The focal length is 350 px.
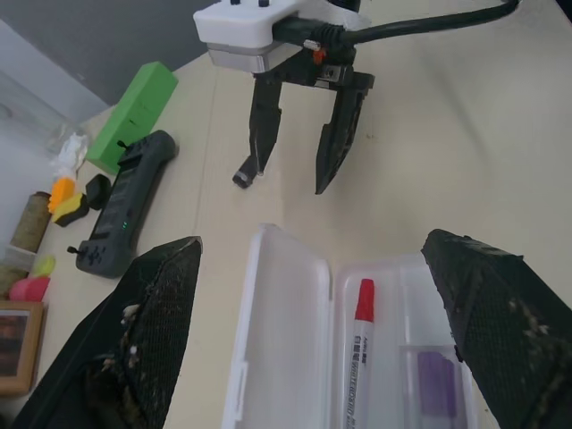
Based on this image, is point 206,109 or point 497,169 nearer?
point 497,169

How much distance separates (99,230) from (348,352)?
1.154 feet

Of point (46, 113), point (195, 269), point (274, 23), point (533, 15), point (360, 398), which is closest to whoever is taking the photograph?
point (195, 269)

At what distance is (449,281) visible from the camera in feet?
0.283

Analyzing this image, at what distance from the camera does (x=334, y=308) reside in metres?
0.263

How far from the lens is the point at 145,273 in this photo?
0.233ft

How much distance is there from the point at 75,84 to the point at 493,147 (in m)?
0.846

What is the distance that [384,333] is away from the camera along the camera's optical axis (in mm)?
241

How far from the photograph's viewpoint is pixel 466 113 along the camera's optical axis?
28.5cm

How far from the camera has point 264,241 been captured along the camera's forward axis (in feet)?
0.676

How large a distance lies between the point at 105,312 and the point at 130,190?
41.5cm

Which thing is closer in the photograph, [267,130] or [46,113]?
[267,130]

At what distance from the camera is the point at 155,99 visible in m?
0.568

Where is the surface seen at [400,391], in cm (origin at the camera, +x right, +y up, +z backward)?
(7.2, -10.9, -22.0)

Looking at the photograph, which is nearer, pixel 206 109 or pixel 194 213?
pixel 194 213

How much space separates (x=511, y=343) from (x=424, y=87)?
30.2 cm

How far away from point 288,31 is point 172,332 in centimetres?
13.5

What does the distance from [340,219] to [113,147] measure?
0.391 m

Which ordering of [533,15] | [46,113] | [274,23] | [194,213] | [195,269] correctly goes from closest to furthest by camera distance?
[195,269] → [274,23] → [533,15] → [194,213] → [46,113]

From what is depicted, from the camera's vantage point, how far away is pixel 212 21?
159 mm

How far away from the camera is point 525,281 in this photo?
66 millimetres

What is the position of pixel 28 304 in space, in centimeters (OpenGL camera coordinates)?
(-33.9, -11.4, -46.0)

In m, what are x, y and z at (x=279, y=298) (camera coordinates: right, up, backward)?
(-0.004, -0.050, -0.218)
